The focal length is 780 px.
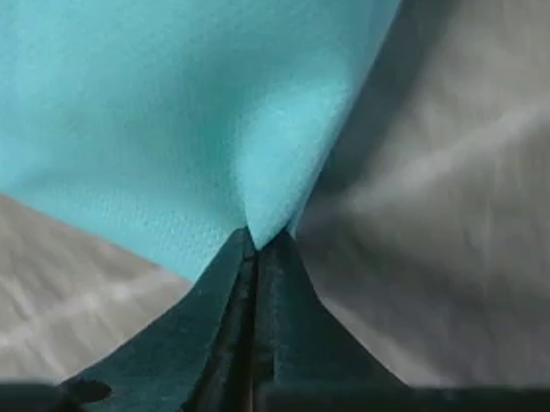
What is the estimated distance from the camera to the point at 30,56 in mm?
139

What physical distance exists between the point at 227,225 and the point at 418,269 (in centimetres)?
3.5

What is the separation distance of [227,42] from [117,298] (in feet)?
0.31

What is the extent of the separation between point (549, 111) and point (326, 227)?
49 mm

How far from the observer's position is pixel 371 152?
12.9cm

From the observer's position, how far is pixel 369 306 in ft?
0.48

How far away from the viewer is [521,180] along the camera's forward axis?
0.12 metres

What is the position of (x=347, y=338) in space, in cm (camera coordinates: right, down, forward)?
(0.9, 1.6, 9.4)

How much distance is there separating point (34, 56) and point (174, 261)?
0.05 m

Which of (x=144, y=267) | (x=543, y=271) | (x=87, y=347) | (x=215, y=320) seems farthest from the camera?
(x=87, y=347)

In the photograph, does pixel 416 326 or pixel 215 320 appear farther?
pixel 416 326

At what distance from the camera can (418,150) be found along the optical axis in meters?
0.12

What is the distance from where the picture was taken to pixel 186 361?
0.09 metres

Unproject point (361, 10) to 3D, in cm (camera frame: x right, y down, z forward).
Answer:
(1.2, -2.7, 10.7)

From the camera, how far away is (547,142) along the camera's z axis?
111 mm

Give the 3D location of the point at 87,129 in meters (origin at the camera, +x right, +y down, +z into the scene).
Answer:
(-0.034, -0.014, 0.142)

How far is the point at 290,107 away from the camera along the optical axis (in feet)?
0.40

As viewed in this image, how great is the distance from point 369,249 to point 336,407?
0.11 metres

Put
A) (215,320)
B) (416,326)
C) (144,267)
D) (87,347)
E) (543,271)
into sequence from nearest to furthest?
(215,320), (543,271), (416,326), (144,267), (87,347)

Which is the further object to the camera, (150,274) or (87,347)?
(87,347)

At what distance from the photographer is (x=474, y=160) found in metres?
0.12

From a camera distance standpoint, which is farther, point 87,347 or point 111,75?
point 87,347

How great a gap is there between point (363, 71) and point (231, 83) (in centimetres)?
2.2
